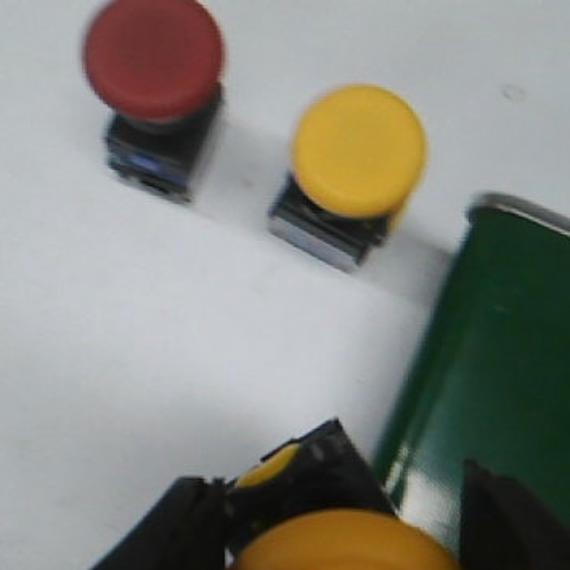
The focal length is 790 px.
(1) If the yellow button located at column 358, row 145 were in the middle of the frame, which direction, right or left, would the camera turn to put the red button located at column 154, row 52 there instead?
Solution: Left
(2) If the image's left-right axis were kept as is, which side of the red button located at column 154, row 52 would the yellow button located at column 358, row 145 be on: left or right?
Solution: Right
